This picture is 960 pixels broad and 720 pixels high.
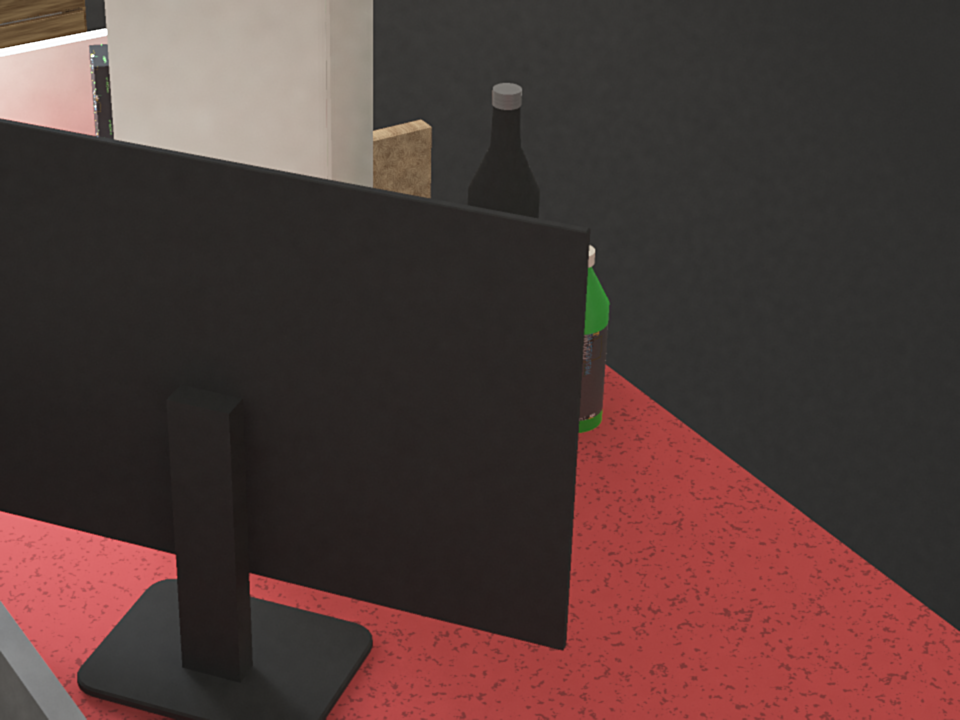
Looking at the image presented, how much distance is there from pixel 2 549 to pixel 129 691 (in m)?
0.261

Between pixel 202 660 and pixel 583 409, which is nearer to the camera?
pixel 202 660

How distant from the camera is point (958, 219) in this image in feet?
14.328

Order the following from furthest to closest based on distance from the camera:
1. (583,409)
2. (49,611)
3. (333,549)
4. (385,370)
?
(583,409)
(49,611)
(333,549)
(385,370)

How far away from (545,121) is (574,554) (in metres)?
2.849

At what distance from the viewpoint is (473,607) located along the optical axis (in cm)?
170.0

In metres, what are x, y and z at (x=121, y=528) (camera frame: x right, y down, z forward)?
(-0.305, 0.143, 1.795)

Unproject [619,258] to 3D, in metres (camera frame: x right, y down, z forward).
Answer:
(0.276, -0.201, 4.180)

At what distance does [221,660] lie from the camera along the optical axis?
5.873 ft

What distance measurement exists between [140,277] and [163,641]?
360 mm

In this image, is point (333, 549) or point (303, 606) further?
point (303, 606)

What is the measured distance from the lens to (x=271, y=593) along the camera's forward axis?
1921mm

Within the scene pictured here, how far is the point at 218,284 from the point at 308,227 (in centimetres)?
10.1

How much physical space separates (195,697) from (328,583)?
0.156 m

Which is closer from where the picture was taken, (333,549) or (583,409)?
(333,549)

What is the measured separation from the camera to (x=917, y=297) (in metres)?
4.072

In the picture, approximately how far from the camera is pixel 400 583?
5.625ft

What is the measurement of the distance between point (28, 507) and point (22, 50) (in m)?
0.977

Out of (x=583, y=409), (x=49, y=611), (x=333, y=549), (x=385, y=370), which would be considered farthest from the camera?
(x=583, y=409)

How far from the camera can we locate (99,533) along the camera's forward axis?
180.6 cm

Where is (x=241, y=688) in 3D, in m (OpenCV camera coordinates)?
(-0.202, 0.279, 1.789)

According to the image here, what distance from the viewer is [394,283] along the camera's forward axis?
5.171 ft

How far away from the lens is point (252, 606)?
1887 mm
